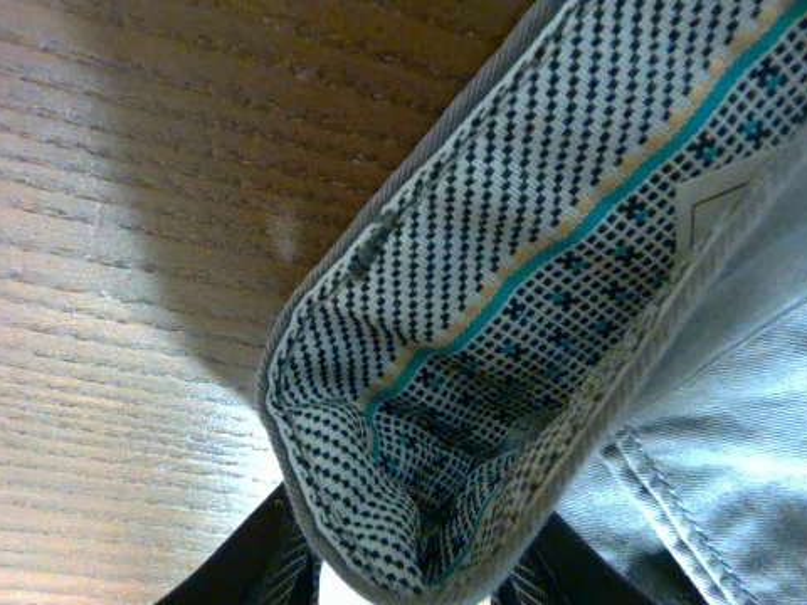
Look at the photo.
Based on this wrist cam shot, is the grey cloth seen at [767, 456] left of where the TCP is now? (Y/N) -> N
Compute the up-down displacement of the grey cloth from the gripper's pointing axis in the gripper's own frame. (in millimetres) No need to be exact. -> Target offset 8 mm up.
